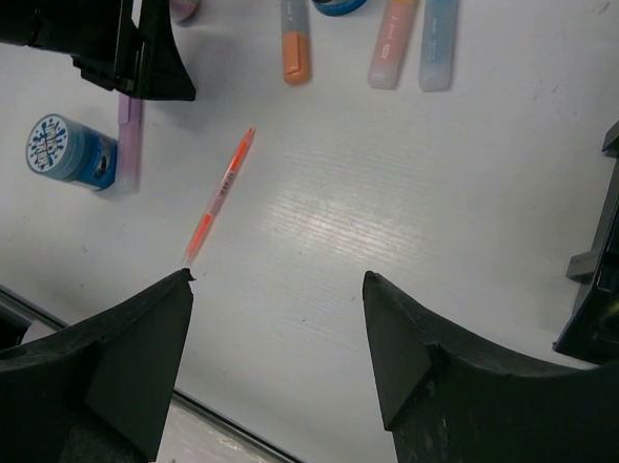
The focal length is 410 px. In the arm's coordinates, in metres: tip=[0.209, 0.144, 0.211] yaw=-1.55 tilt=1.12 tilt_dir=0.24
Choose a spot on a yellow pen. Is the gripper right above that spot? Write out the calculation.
Yellow pen: pixel (400, 9)
Going straight down, the gripper lands at: (387, 298)
Error right in the picture: about 0.025 m
Error up in the picture: about 0.237 m
Picture right, in the arm's axes = (cos(yaw), sin(yaw)) = (cos(-1.55), sin(-1.55)) = (0.021, -1.000)
Picture up, in the arm's axes = (-sin(yaw), cos(yaw)) = (1.000, 0.021)
Move = error right * picture right + error up * picture up = 0.025 * (0.021, -1.000) + 0.237 * (1.000, 0.021) = (0.238, -0.020) m
New position = tip + move = (0.209, 0.144) + (0.238, -0.020) = (0.447, 0.124) m
Length of the move = sqrt(0.238^2 + (-0.020)^2) = 0.239 m
Lined up (within 0.02 m)? 0.239 >= 0.02, so no
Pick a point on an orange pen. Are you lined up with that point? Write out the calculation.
Orange pen: pixel (215, 204)
Going straight down, the gripper lands at: (387, 298)
Error right in the picture: about -0.157 m
Error up in the picture: about 0.089 m
Picture right, in the arm's axes = (cos(yaw), sin(yaw)) = (cos(-1.55), sin(-1.55)) = (0.021, -1.000)
Picture up, in the arm's axes = (-sin(yaw), cos(yaw)) = (1.000, 0.021)
Move = error right * picture right + error up * picture up = -0.157 * (0.021, -1.000) + 0.089 * (1.000, 0.021) = (0.086, 0.159) m
New position = tip + move = (0.209, 0.144) + (0.086, 0.159) = (0.295, 0.303) m
Length of the move = sqrt(0.086^2 + 0.159^2) = 0.181 m
Lined up (within 0.02 m)? 0.181 >= 0.02, so no
